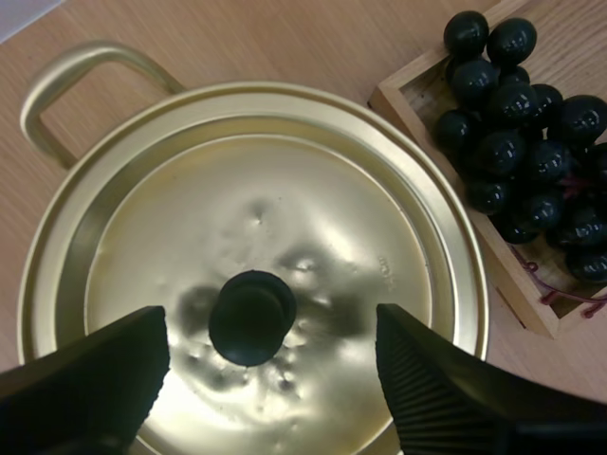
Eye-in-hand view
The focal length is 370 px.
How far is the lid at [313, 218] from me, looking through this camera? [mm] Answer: approximately 139 mm
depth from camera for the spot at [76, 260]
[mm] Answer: approximately 138 mm
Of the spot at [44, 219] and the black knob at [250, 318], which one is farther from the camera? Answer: the spot at [44, 219]
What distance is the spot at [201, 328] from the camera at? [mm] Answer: approximately 133 mm
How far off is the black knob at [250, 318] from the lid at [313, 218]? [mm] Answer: approximately 46 mm
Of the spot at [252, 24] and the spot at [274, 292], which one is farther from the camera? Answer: the spot at [252, 24]
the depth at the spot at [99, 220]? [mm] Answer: approximately 140 mm
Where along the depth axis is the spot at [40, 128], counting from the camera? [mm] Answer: approximately 127 mm
